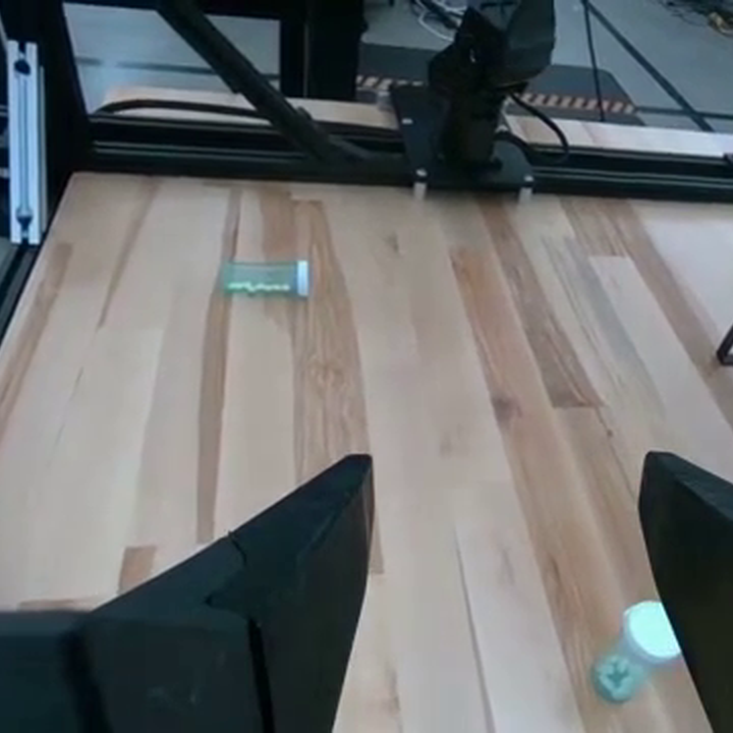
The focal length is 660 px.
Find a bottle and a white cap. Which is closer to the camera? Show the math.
Bottle: at (251, 277), depth ≈ 50.7 cm
White cap: at (646, 628), depth ≈ 29.2 cm
Depths: 29.2 < 50.7
Closer to the camera: white cap
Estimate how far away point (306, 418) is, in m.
0.424
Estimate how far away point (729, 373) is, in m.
0.523
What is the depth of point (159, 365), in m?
0.435
